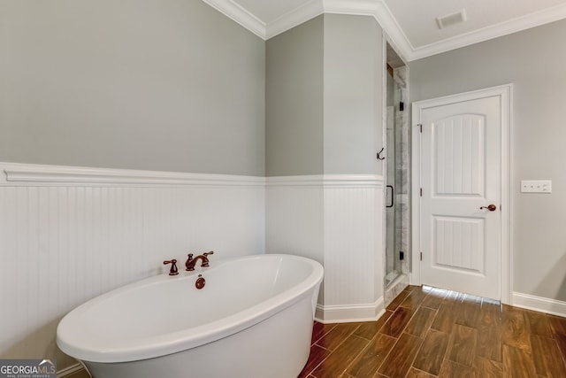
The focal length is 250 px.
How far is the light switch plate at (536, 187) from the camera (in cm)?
226.0
